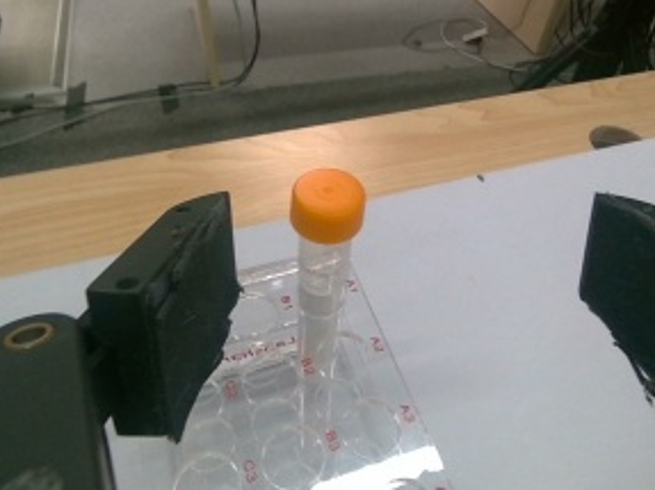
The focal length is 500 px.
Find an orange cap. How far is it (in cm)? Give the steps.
Position in the image: (329, 190)
Endpoints: (327, 169), (327, 242)
Span in the image = 242 - 169 = 73 px
Actual span ≈ 2.2 cm
Distance from the camera = focal length · actual span / span in the image = 500 · 2.2 / 73 = 15.1 cm
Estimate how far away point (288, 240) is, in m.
0.278
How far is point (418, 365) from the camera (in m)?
0.234
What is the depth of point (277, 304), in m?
0.170
